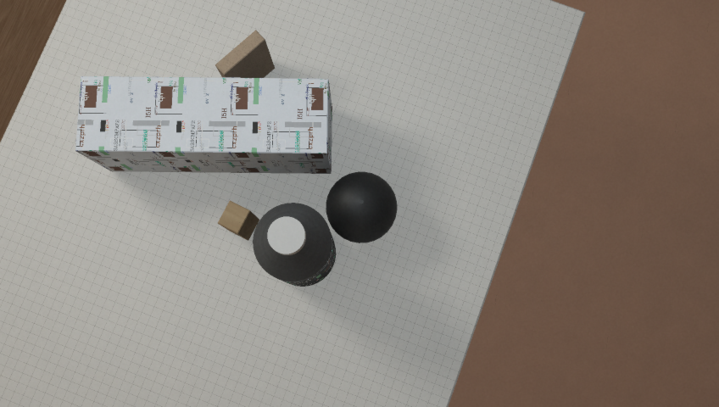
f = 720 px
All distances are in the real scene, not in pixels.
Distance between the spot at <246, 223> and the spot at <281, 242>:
13.0 cm
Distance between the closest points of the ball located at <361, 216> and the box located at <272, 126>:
1.6 cm
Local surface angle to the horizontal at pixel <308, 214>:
58 deg
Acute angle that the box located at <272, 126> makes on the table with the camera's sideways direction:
1 deg
